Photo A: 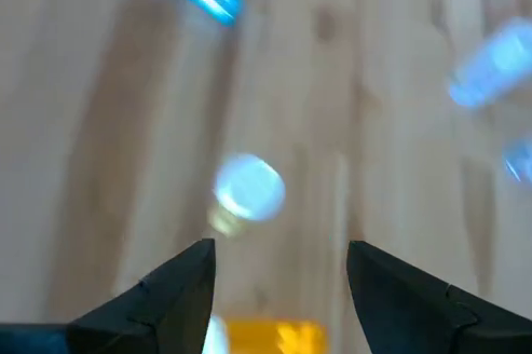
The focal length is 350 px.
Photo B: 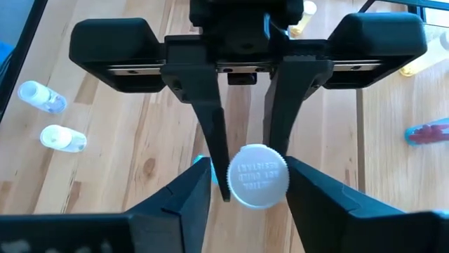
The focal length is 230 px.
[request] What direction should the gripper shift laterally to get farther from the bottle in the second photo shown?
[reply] right
